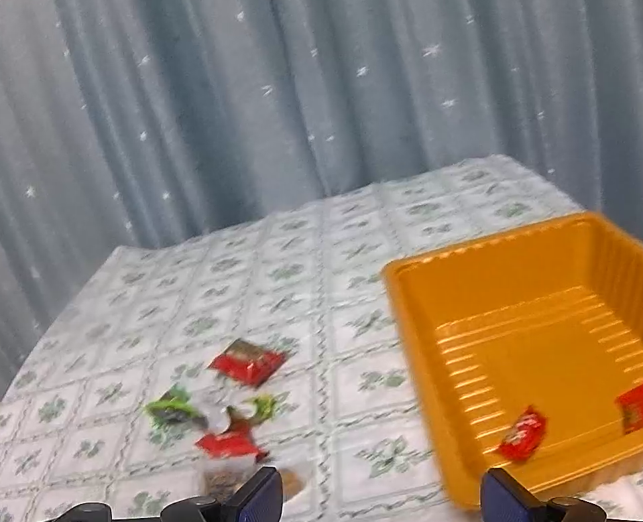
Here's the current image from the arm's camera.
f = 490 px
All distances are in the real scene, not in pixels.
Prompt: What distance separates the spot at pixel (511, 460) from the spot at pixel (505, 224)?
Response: The distance separating the spot at pixel (511, 460) and the spot at pixel (505, 224) is roughly 36.6 cm.

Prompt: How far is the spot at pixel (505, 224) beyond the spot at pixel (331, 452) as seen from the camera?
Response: The additional distance from the camera to the spot at pixel (505, 224), beyond the spot at pixel (331, 452), is 24.0 cm.

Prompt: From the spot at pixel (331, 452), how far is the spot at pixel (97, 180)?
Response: The spot at pixel (331, 452) and the spot at pixel (97, 180) sit about 79.4 cm from each other.

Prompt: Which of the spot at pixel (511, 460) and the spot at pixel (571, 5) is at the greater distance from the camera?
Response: Of the spot at pixel (511, 460) and the spot at pixel (571, 5), the more distant from the viewpoint is the spot at pixel (571, 5).

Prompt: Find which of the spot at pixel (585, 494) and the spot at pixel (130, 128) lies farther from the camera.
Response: In this photo, of the spot at pixel (585, 494) and the spot at pixel (130, 128), the more distant one is the spot at pixel (130, 128).

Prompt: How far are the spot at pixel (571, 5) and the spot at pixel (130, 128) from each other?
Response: distance from the spot at pixel (571, 5) to the spot at pixel (130, 128) is roughly 87.1 cm

